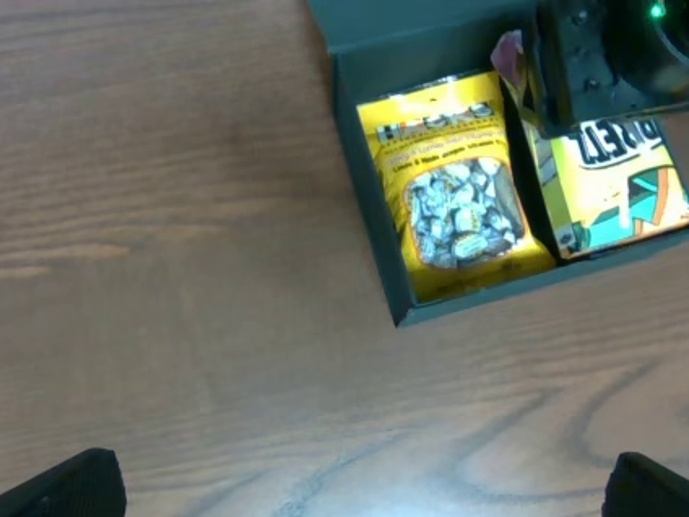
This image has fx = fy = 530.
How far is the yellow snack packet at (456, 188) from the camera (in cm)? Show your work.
Real span ≈ 16.3 cm
Edge pixels: (425, 86), (486, 287)
Apparent span = √((486 − 425)² + (287 − 86)²) = 210 px
Distance = focal length × real span / apparent span = 530 × 16.3 / 210 = 41.1 cm
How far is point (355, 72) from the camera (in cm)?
37.3
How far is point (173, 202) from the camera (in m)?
0.406
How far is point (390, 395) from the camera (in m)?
0.385
